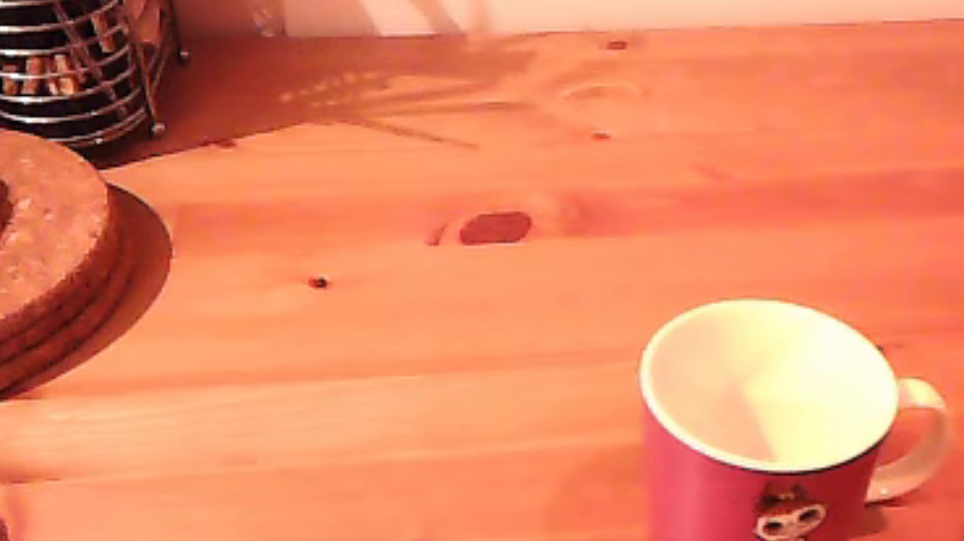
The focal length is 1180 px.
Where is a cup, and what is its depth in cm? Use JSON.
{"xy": [774, 401], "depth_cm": 42.9}
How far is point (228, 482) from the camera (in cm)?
44.8
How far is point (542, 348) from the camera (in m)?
0.514
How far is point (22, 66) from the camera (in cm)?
58.0
